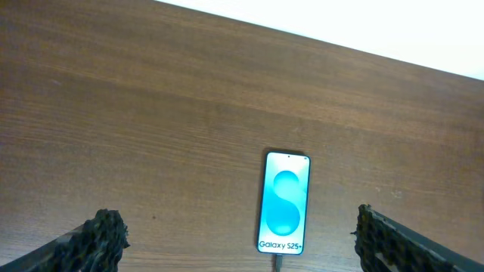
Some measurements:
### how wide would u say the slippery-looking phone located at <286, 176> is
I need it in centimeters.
Best guess: 7.5 centimeters.

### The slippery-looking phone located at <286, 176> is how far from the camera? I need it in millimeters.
Maybe 401 millimeters.

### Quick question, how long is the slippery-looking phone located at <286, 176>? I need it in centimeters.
Probably 15.6 centimeters.

